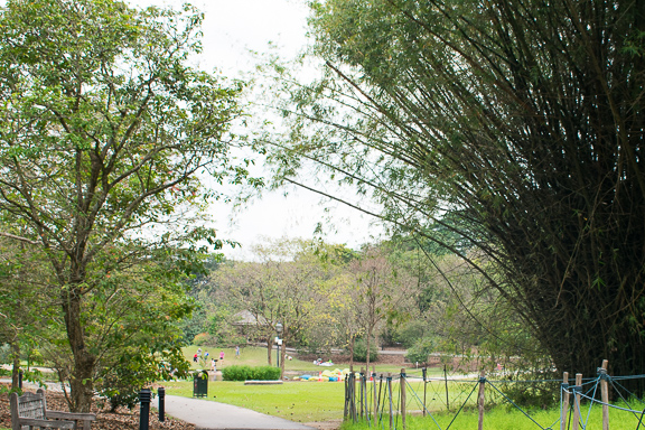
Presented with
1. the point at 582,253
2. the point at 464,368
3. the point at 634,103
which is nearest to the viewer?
the point at 634,103

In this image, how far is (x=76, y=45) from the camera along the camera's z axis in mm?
9799

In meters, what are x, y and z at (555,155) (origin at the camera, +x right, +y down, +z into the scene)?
(2.72, -0.70, 8.35)

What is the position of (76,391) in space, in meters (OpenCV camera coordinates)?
(-3.65, 2.65, 11.40)

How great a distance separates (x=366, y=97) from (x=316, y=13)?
4.11 ft

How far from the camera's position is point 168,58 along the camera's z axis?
10.1 metres

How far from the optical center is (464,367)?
12.0m

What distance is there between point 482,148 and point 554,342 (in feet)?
8.92

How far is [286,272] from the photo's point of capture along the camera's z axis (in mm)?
30289

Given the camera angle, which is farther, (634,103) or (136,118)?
(136,118)

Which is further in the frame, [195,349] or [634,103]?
[195,349]

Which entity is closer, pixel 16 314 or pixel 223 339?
pixel 16 314

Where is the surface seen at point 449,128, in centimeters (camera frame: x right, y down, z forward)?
(151, -103, 860)

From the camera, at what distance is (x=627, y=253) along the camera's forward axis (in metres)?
8.45

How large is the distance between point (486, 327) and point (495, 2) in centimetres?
481

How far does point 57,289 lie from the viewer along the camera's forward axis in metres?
10.4

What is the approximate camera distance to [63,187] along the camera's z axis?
10998mm

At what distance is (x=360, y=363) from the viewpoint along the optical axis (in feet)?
124

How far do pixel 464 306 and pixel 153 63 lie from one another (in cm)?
543

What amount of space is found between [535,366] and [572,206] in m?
2.65

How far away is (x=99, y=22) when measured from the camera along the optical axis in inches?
392

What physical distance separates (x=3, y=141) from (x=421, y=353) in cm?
1487

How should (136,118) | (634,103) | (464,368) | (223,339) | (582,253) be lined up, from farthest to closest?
1. (223,339)
2. (464,368)
3. (136,118)
4. (582,253)
5. (634,103)
